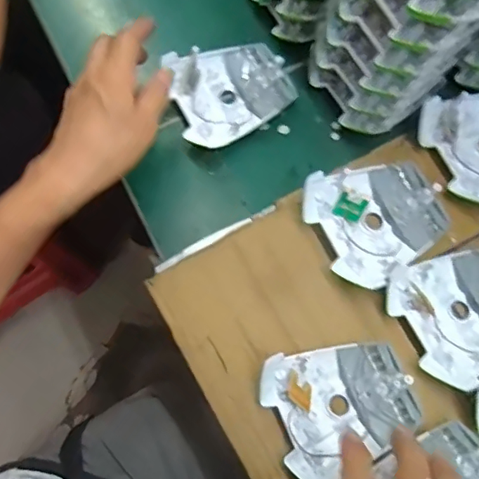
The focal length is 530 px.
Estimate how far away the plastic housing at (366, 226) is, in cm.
43.4
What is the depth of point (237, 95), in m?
0.47
